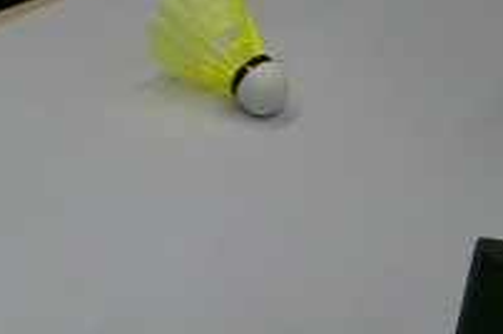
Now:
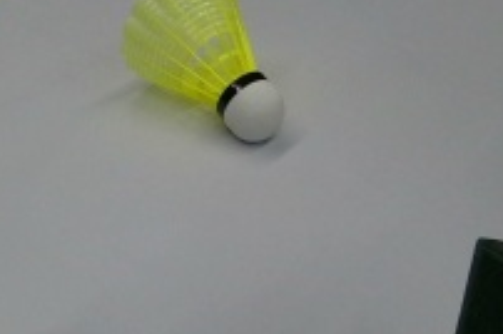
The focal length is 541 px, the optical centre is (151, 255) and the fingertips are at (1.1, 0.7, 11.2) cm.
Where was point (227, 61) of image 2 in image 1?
[239, 47]
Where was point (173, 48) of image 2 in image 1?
[192, 38]
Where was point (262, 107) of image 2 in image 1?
[270, 85]
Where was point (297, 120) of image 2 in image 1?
[301, 97]
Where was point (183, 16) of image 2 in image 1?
[200, 11]
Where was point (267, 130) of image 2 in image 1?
[275, 105]
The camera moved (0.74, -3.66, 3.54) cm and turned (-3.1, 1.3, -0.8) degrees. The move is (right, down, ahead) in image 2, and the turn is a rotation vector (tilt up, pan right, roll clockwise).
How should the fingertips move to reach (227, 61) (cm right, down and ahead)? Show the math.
Same point in image 1: (239, 47)
Lens distortion: small
Corrected for the turn = (239, 47) rotated by (3.1, -1.3, 0.8) degrees = (231, 15)
Disparity in y = 15 - 61 = -46 px
Pixels from centre = 15 - 255 = -240 px
Depth = (focal length * move down - pixels from centre * move ahead) / disparity = (541 * (-3.66) - (-240) * 3.54) / (-46) = (-1980.06 - (-849.6)) / (-46) = -1130.46 / (-46) = 24.6 cm
Right of the camera = (x - centre x) * depth / focal length = (227 - 151) * 24.6 / 541 = 3.5 cm
Down from the camera = (y - centre y) * depth / focal length = (61 - 255) * 24.6 / 541 = -8.8 cm
From the fingertips = (right, down, depth) - fingertips = (3.5, -8.8, 24.6) - (1.1, 0.7, 11.2) = (2.4, -9.5, 13.4) cm
Is that point where the fingertips would close? no
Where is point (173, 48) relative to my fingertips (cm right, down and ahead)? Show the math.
Same point in image 1: (192, 38)
Lens distortion: small
Corrected for the turn = (192, 38) rotated by (3.1, -1.3, 0.8) degrees = (184, 4)
Disparity in y = 4 - 48 = -44 px
Pixels from centre = 4 - 255 = -251 px
Depth = (focal length * move down - pixels from centre * move ahead) / disparity = (541 * (-3.66) - (-251) * 3.54) / (-44) = (-1980.06 - (-888.54)) / (-44) = -1091.52 / (-44) = 24.8 cm
Right of the camera = (x - centre x) * depth / focal length = (173 - 151) * 24.8 / 541 = 1.0 cm
Down from the camera = (y - centre y) * depth / focal length = (48 - 255) * 24.8 / 541 = -9.5 cm
From the fingertips = (right, down, depth) - fingertips = (1.0, -9.5, 24.8) - (1.1, 0.7, 11.2) = (-0.1, -10.2, 13.6) cm
Is that point where the fingertips would close? no
